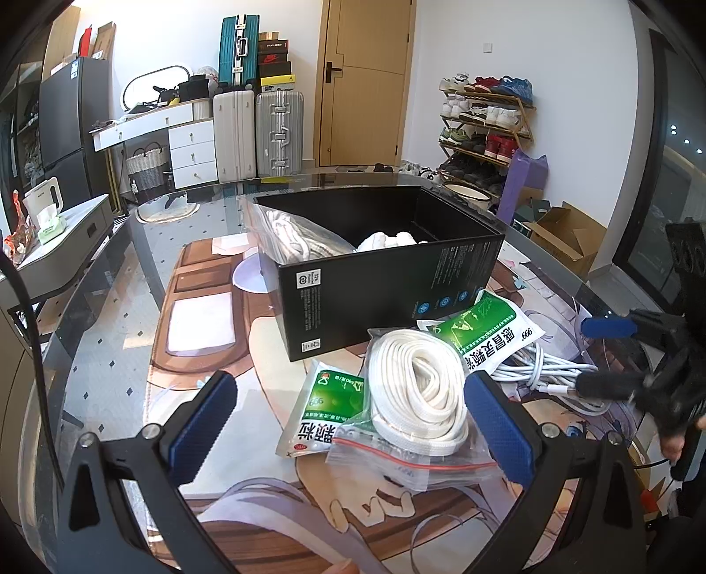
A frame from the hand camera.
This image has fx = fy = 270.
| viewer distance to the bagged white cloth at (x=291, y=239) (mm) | 154 |
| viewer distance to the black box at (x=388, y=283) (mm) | 165 |
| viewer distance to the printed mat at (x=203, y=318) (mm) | 194 |
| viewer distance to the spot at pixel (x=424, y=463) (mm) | 101 |
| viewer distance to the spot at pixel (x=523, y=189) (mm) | 1202 |
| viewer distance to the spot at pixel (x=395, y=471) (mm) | 102 |
